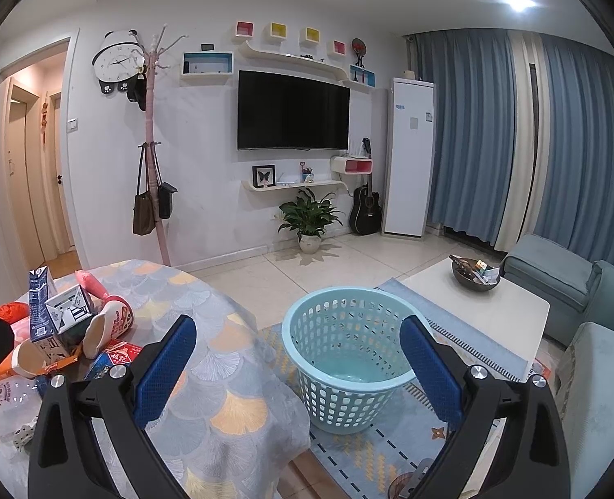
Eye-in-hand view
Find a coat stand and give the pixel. (x=149, y=115)
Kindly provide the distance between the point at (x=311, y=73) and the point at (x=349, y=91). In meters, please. about 0.41 m
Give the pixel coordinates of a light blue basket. (x=350, y=357)
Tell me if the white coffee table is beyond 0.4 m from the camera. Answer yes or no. yes
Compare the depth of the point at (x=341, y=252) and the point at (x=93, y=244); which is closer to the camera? the point at (x=93, y=244)
